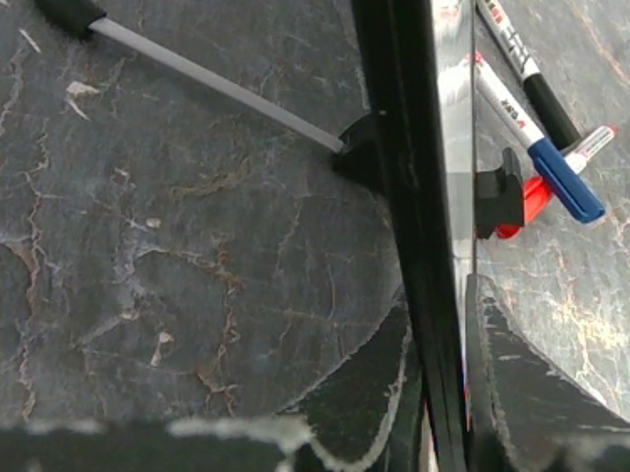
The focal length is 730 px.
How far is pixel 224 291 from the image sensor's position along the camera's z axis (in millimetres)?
200

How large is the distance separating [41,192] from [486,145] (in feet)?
0.601

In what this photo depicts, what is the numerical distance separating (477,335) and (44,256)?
11.2 centimetres

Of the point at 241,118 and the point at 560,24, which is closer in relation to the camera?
the point at 241,118

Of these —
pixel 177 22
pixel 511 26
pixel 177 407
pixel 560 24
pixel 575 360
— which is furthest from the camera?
pixel 560 24

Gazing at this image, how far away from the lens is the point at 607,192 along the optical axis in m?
0.351

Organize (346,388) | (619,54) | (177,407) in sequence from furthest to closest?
(619,54) > (177,407) > (346,388)

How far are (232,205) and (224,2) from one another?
8.3 cm

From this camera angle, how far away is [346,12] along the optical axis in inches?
11.72

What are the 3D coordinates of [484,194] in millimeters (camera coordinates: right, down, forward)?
(61, -15, 256)

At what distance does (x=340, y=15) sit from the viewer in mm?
295

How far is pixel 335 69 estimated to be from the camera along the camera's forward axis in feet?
0.901

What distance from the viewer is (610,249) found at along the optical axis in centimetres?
32.5

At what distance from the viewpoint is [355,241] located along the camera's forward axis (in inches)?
9.30

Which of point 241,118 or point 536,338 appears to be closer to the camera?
point 241,118

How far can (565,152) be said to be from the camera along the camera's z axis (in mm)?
336

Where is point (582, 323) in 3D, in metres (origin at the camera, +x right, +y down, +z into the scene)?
(0.108, 0.036, 0.282)

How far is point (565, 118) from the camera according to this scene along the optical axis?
34.5 cm

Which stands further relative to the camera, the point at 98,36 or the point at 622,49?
the point at 622,49

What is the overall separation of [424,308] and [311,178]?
0.160 metres

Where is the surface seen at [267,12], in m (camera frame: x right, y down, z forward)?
(-0.016, -0.081, 0.269)

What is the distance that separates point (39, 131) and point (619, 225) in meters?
0.262

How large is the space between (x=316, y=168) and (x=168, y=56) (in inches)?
2.22
